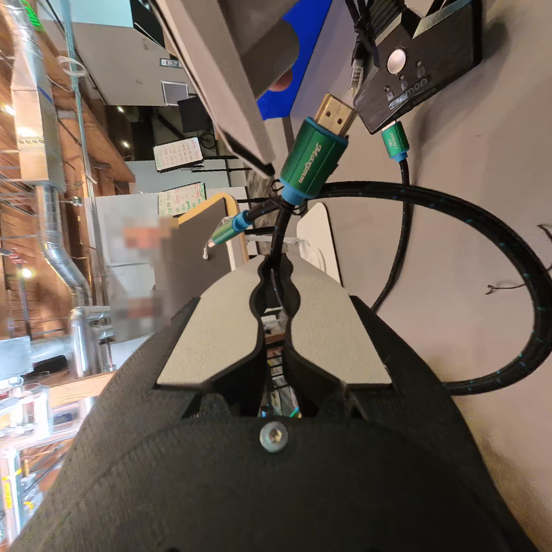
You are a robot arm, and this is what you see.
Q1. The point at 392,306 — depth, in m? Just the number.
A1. 0.296

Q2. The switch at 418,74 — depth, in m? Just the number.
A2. 0.178

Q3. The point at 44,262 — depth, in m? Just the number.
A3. 3.434

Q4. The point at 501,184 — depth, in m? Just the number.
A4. 0.166

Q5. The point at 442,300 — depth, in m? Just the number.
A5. 0.226

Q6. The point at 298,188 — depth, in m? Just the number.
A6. 0.101

